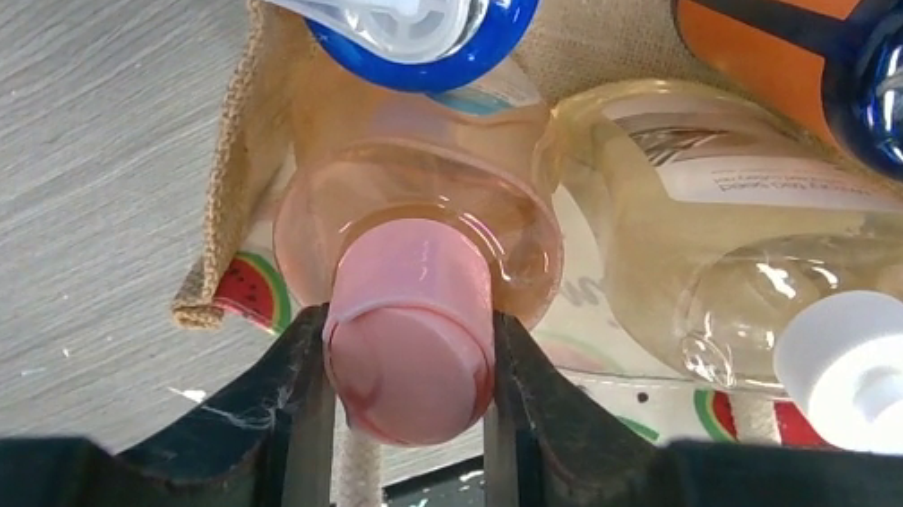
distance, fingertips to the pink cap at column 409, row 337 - 4 centimetres
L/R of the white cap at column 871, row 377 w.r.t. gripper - Right
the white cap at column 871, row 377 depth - 14 centimetres
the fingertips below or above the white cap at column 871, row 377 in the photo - Above
